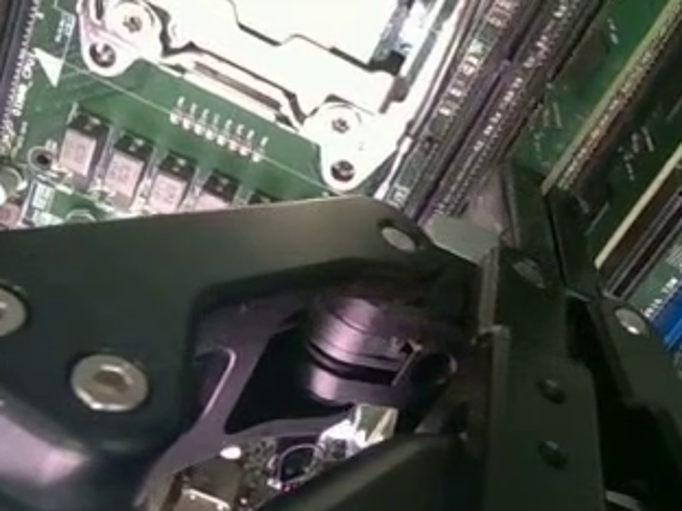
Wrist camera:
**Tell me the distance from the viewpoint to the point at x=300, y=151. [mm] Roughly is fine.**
Estimated at 197 mm.

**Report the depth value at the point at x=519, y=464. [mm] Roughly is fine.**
That's 82 mm.

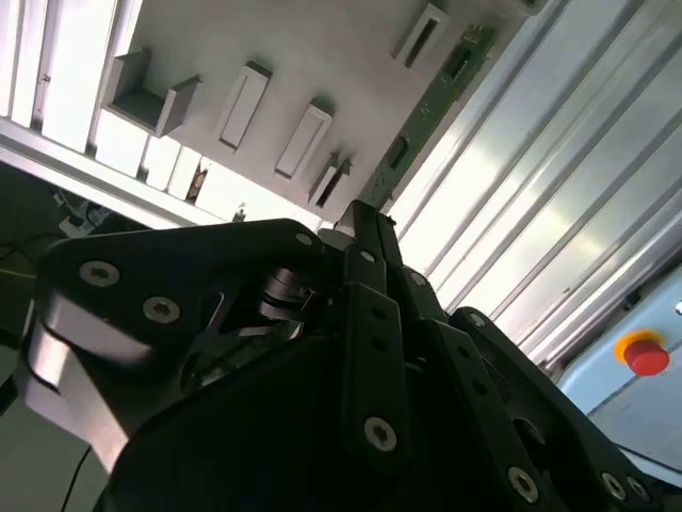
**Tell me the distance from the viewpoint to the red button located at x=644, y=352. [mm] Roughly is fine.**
Estimated at 332 mm.

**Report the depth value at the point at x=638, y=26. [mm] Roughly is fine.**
That's 260 mm.

